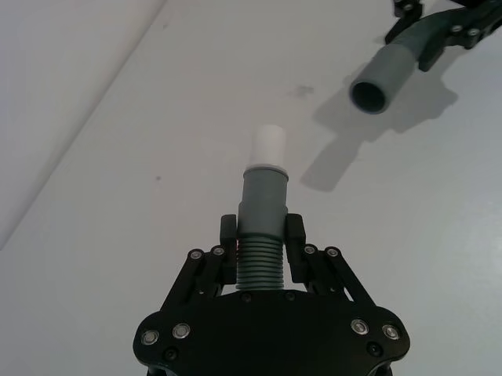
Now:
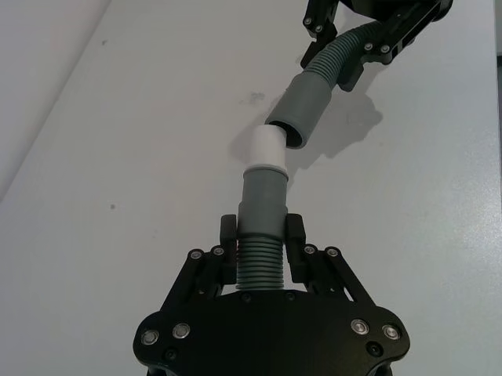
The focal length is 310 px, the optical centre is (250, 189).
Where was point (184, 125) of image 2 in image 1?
[233, 111]
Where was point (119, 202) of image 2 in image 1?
[166, 175]
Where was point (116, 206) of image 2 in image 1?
[163, 178]
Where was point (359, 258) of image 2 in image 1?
[391, 251]
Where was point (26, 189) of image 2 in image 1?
[83, 155]
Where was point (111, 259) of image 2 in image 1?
[155, 226]
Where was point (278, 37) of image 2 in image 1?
[333, 35]
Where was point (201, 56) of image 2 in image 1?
[255, 47]
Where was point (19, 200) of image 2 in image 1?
[77, 164]
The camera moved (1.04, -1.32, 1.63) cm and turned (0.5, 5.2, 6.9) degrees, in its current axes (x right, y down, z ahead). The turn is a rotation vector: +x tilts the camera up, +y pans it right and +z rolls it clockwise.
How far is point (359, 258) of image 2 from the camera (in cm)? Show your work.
Match in image 1: (391, 251)
Lens distortion: small
Corrected for the turn = (391, 251) rotated by (-0.5, -5.2, -6.9) degrees = (365, 236)
Disparity in y = 236 - 258 = -22 px
Pixels from centre = 236 - 189 = 47 px
Depth = (focal length * move down - pixels from centre * move ahead) / disparity = (310 * (-1.32) - 47 * 1.63) / (-22) = (-409.2 - 76.61) / (-22) = -485.81 / (-22) = 22.1 cm
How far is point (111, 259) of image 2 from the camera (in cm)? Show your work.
Match in image 1: (155, 226)
Lens distortion: small
Corrected for the turn = (155, 226) rotated by (-0.5, -5.2, -6.9) degrees = (129, 243)
Disparity in x = 129 - 111 = 18 px
Pixels from centre = 129 - 250 = -121 px
Depth = (focal length * move right - pixels from centre * move ahead) / disparity = (310 * 1.04 - (-121) * 1.63) / 18 = (322.4 - (-197.23)) / 18 = 519.63 / 18 = 28.9 cm
